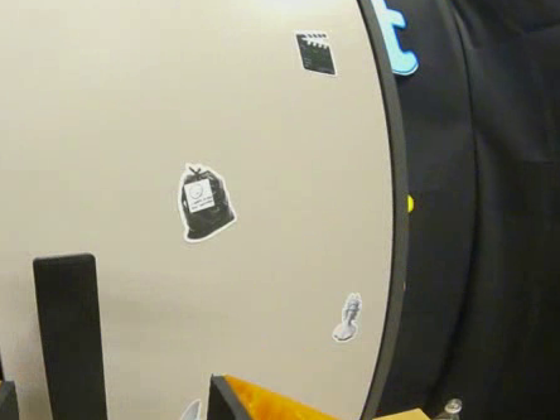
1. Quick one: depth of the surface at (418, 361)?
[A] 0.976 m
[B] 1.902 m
A
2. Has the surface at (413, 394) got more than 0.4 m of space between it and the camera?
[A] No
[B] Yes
B
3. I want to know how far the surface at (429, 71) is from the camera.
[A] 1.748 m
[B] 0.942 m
B
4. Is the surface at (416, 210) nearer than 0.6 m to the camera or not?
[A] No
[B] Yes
A
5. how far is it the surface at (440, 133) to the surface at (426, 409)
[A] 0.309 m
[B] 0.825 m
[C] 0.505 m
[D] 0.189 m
B
